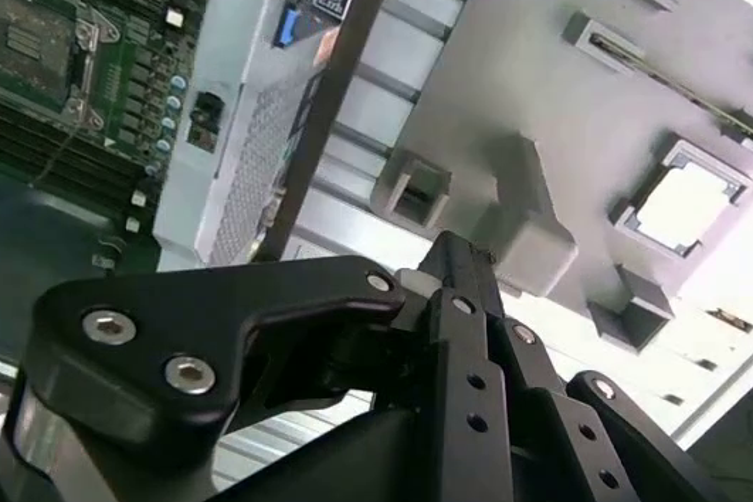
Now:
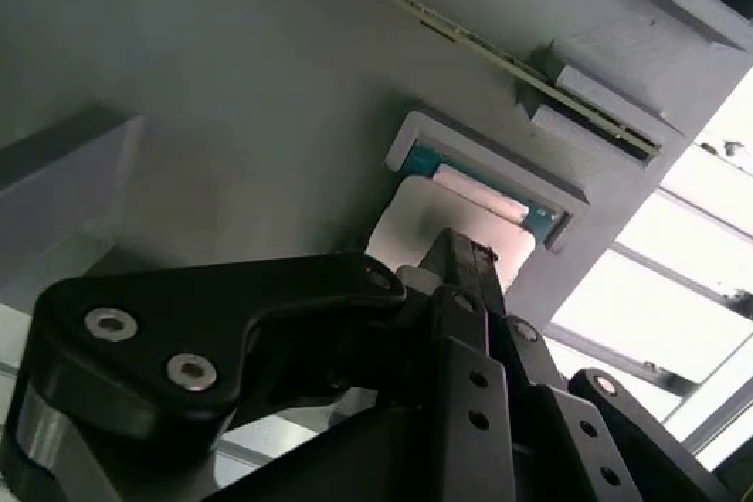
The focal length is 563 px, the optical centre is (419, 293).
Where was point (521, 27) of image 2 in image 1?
[728, 102]
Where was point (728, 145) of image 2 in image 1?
out of view
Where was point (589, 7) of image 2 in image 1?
out of view
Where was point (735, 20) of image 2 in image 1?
out of view
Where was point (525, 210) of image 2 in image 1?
[723, 184]
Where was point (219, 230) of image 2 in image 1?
[559, 197]
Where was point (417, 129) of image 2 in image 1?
[679, 147]
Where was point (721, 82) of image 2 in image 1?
out of view
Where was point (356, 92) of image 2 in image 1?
[645, 130]
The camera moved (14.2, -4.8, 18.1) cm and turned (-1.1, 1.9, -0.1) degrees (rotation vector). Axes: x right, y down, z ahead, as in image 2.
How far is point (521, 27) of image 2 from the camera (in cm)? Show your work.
Match in image 1: (728, 102)
Lens distortion: small
Without the rotation = (728, 102) rotated by (1.1, -1.9, 0.1) degrees = (706, 94)
Shift in x = 706 - 521 = 185 px
Pixels from centre = 706 - 419 = 287 px
Depth = (focal length × move right - pixels from centre × move ahead) / shift = (563 × 14.2 - 287 × 18.1) / 185 = (7994.6 - 5194.7) / 185 = 2799.9 / 185 = 15.1 cm
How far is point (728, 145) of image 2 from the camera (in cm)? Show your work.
Match in image 1: out of view, so can't triangulate
Depth by eye ≈ 16.6 cm
